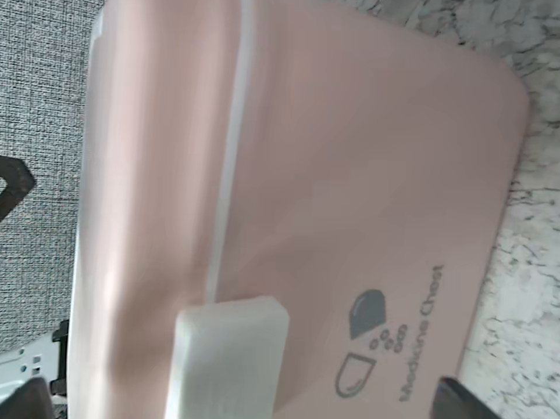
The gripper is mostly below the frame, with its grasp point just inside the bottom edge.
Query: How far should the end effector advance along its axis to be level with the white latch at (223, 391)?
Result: 0.009 metres
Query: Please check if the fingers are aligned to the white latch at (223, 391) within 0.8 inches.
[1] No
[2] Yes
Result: 2
